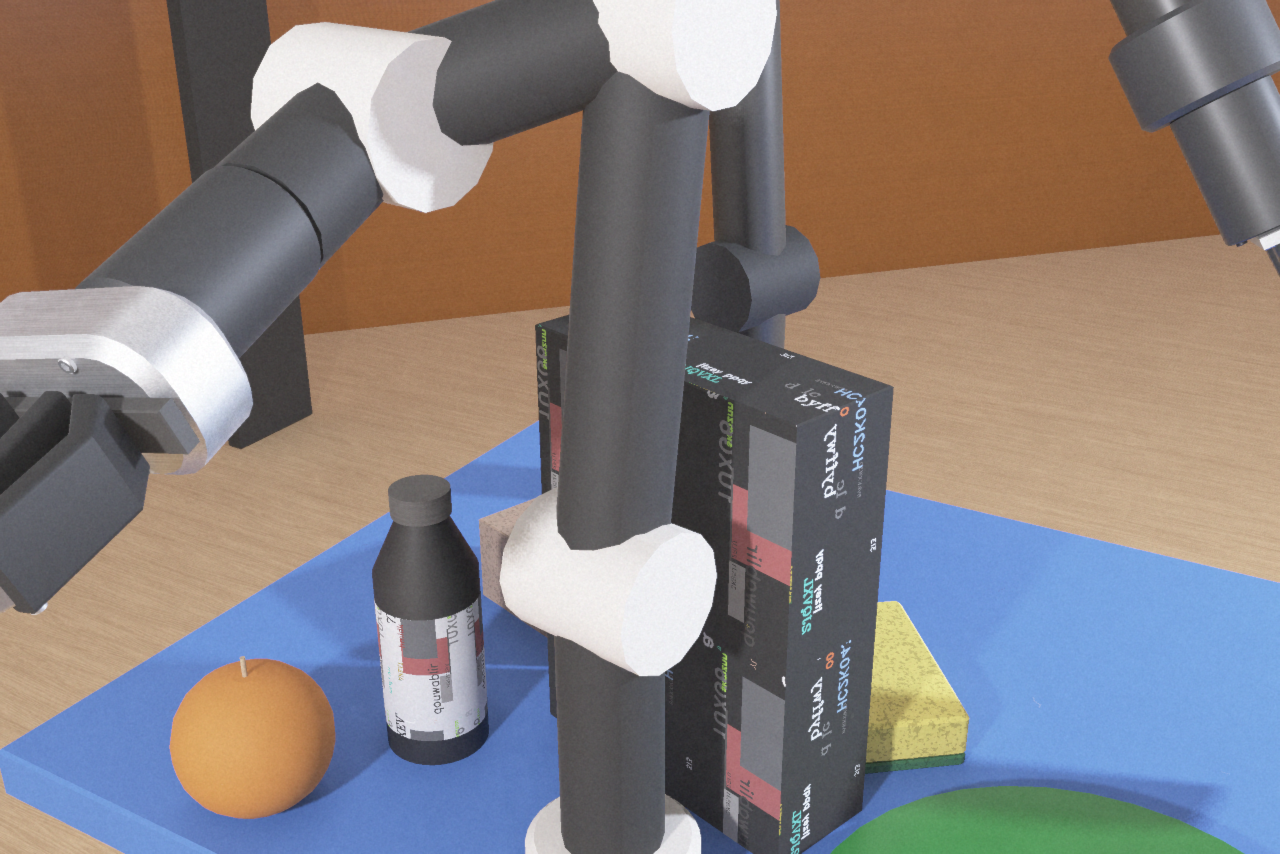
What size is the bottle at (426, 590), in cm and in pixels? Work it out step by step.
Real size ≈ 15.0 cm
Edges: (418, 475), (440, 764)
Apparent size = √((440 - 418)² + (764 - 475)²) = 290 px
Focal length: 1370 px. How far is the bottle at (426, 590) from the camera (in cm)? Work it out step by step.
Distance = focal length · real size / apparent size = 1370 · 15.0 / 290 = 70.9 cm
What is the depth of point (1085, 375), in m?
3.303
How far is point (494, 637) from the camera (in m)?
0.802
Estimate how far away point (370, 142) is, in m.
0.445
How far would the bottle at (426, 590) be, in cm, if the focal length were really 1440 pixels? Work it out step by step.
Distance = focal length · real size / apparent size = 1440 · 15.0 / 290 = 74.5 cm
